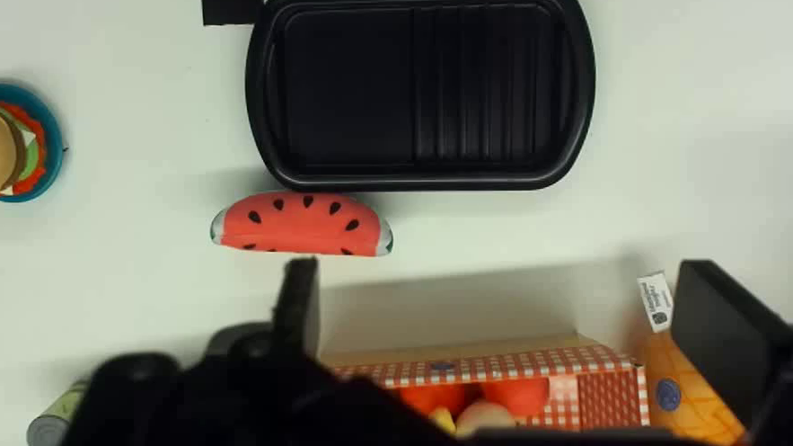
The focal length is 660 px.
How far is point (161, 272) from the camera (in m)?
0.57
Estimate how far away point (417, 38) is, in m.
0.51
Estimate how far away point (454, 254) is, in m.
0.54
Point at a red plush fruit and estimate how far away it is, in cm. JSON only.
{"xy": [521, 395], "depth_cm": 50.3}
